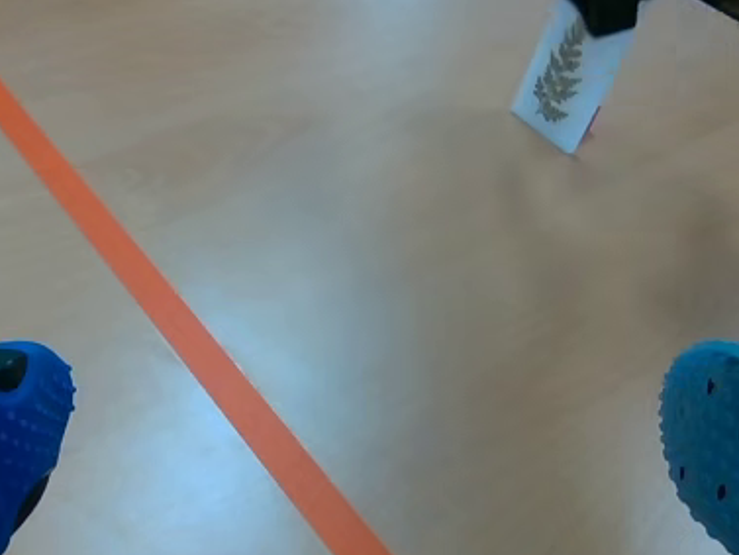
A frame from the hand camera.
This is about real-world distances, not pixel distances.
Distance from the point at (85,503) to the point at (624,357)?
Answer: 26.9 cm
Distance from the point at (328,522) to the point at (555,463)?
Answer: 11.0 cm
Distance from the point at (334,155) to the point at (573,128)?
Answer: 15.5 cm
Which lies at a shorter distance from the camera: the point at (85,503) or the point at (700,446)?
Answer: the point at (700,446)
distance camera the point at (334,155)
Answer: 46.5 cm
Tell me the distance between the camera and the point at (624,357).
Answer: 40.0 cm
